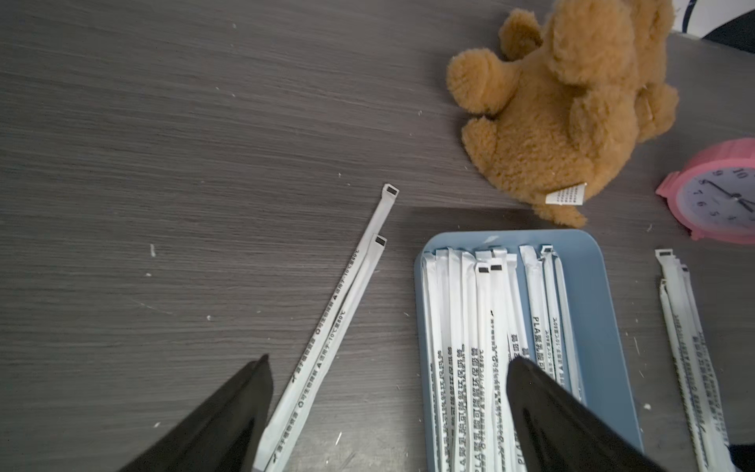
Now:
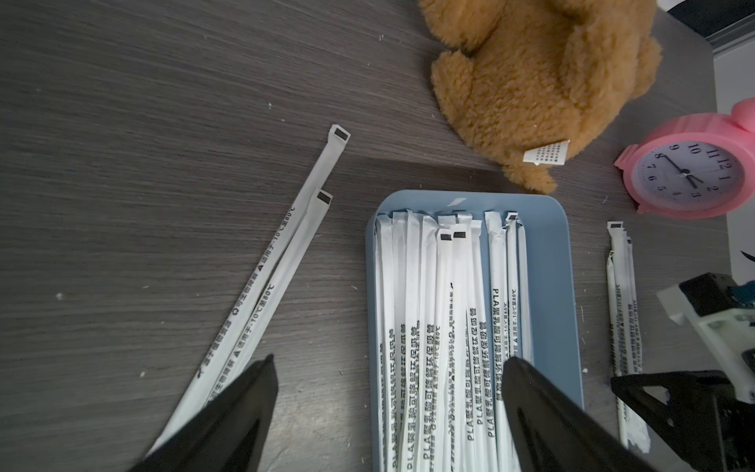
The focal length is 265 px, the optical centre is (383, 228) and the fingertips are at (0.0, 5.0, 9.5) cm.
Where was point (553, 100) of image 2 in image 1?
[566, 153]
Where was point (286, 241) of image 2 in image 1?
[353, 276]
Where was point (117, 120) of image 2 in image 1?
[244, 196]
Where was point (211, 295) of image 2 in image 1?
[301, 318]
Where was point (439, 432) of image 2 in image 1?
[489, 452]
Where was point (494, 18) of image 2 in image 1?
[511, 90]
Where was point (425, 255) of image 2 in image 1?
[466, 286]
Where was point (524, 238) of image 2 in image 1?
[561, 269]
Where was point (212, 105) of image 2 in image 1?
[302, 179]
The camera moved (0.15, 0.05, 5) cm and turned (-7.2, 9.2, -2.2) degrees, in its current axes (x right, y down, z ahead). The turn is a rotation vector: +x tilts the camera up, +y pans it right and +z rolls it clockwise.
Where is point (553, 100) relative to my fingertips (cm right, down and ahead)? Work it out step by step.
Match in image 1: (566, 153)
Lens distortion: small
Corrected for the turn = (566, 153) rotated by (7.2, -9.2, 2.2) degrees = (518, 130)
Shift in x = 518 − 553 = -35 px
Pixels from centre = 518 − 383 = 135 px
Depth = (focal length × move right − pixels from centre × move ahead) / shift = (265 × 0.15 − 135 × 5) / (-35) = (39.75 − 675) / (-35) = -635.25 / (-35) = 18.1 cm
Right of the camera ≈ 11.7 cm
Down from the camera ≈ -8.2 cm
From the fingertips = (right, down, depth) − fingertips = (11.7, -8.2, 18.1) − (0.0, 5.0, 9.5) = (11.7, -13.2, 8.6) cm
Would closing now pinch that exact spot? no
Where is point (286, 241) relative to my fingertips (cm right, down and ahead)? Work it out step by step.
Match in image 1: (353, 276)
Lens distortion: small
Corrected for the turn = (353, 276) rotated by (7.2, -9.2, 2.2) degrees = (308, 241)
Shift in x = 308 − 286 = 22 px
Pixels from centre = 308 − 383 = -75 px
Depth = (focal length × move right − pixels from centre × move ahead) / shift = (265 × 0.15 − (-75) × 5) / 22 = (39.75 − (-375)) / 22 = 414.75 / 22 = 18.9 cm
Right of the camera = (x − centre x) × depth / focal length = (286 − 383) × 18.9 / 265 = -6.9 cm
Down from the camera = (y − centre y) × depth / focal length = (241 − 228) × 18.9 / 265 = 0.9 cm
From the fingertips = (right, down, depth) − fingertips = (-6.9, 0.9, 18.9) − (0.0, 5.0, 9.5) = (-6.9, -4.1, 9.4) cm
Would closing now pinch that exact spot? no
